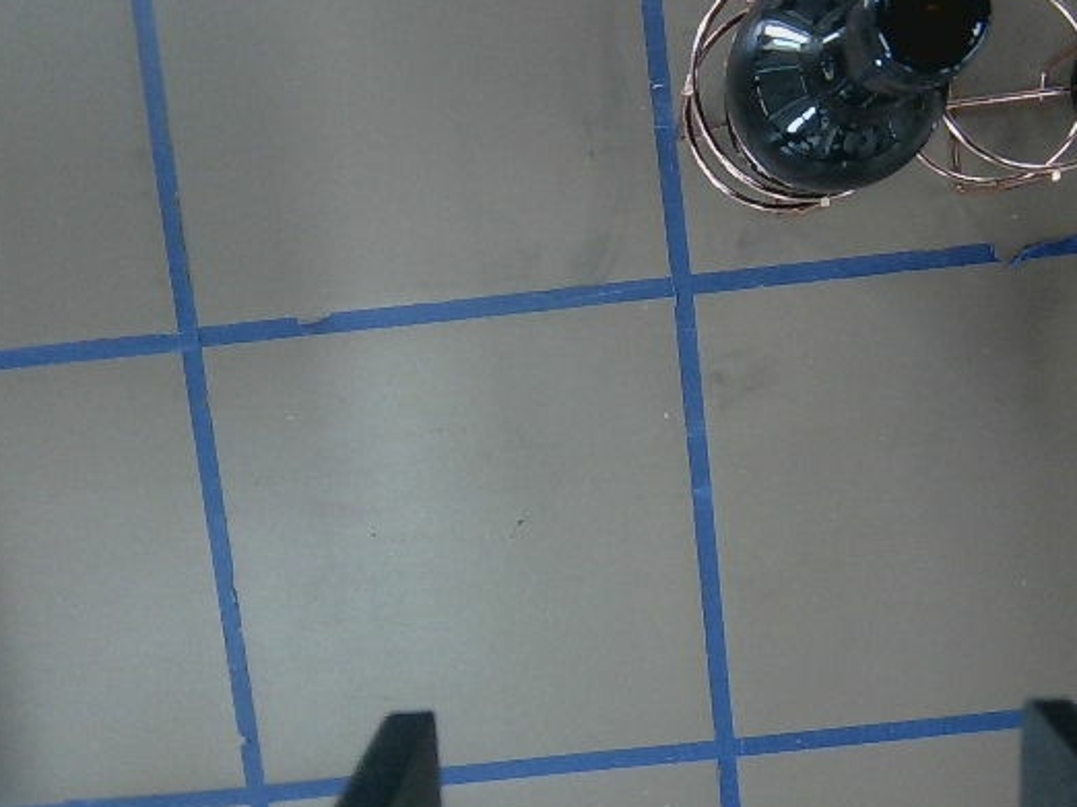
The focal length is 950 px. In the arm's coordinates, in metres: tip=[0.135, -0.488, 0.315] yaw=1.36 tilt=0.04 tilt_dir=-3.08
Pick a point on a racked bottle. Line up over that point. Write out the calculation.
Racked bottle: at (836, 73)
Going straight down, the gripper lands at: (687, 458)
Gap right in the image ≈ 0.041 m
Gap up in the image ≈ 0.139 m
Image right, in the arm's axes = (cos(yaw), sin(yaw)) = (cos(1.36), sin(1.36)) = (0.209, 0.978)
Image up, in the arm's axes = (-sin(yaw), cos(yaw)) = (-0.978, 0.209)
Move = gap right × image right + gap up × image up = 0.041 × (0.209, 0.978) + 0.139 × (-0.978, 0.209) = (-0.127, 0.069) m
Target = tip + move = (0.135, -0.488) + (-0.127, 0.069) = (0.008, -0.419) m
Distance to move = √((-0.127)² + 0.069²) = 0.145 m
Lined up already (within 0.02 m)? 0.145 ≥ 0.02, so no
